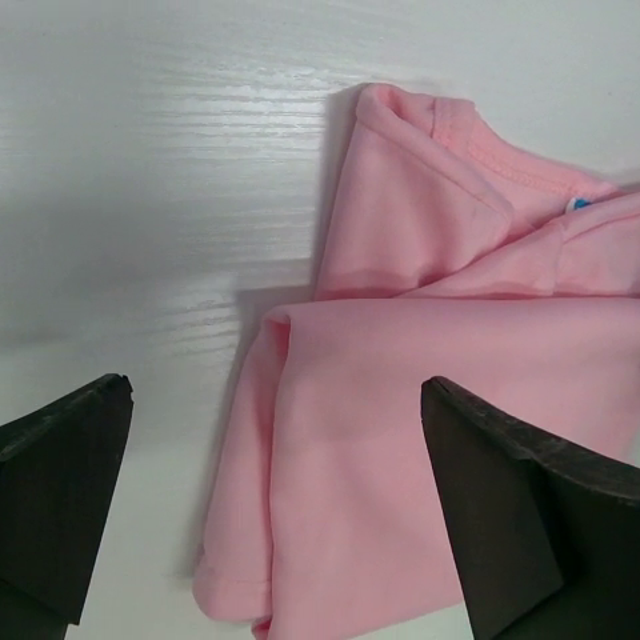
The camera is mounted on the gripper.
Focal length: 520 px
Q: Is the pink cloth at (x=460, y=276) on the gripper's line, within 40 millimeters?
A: no
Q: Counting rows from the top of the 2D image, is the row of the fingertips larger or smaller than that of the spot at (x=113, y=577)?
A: smaller
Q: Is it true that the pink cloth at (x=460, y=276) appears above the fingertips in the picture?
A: yes
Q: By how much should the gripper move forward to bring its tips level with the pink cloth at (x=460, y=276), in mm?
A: around 63 millimeters
